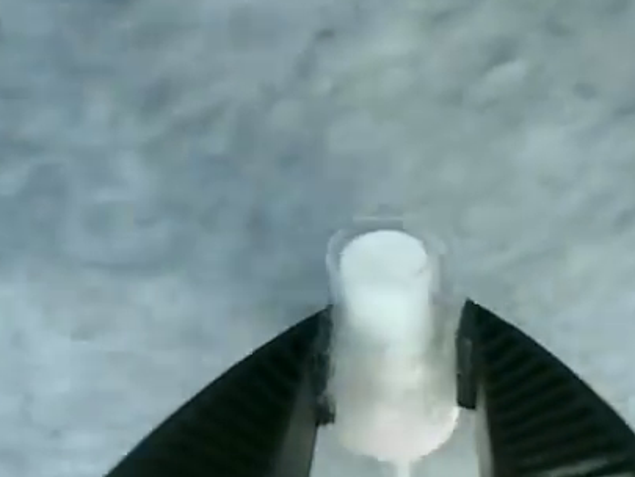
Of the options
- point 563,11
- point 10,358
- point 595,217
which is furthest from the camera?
point 10,358

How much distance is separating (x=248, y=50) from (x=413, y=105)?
0.023 m

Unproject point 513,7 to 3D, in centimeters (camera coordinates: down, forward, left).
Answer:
(-2.9, 8.5, -2.4)

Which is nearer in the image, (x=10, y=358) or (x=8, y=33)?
(x=8, y=33)

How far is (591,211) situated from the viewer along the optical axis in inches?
4.28

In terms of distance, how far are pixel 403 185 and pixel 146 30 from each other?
0.041m

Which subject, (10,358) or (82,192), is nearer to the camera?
(82,192)

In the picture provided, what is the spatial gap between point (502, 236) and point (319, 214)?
30 mm

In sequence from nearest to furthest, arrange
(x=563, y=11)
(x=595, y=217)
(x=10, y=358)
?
(x=563, y=11), (x=595, y=217), (x=10, y=358)

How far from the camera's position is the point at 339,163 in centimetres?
10.2

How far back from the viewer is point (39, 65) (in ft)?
0.299

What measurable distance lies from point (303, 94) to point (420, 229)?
31 millimetres

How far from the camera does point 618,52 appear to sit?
0.090 meters

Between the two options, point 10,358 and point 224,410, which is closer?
point 224,410

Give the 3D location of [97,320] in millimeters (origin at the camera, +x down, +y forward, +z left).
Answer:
(14, 125, 37)

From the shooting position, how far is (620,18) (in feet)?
0.283

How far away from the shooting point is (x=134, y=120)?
9.7cm

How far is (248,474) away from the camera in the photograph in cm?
9.3

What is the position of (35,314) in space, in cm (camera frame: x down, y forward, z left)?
(1.3, 12.4, 4.7)

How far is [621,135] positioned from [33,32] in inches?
3.11

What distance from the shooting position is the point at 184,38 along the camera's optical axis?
8.9cm

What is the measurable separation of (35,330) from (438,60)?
8.3cm

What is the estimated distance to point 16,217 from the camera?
108 millimetres
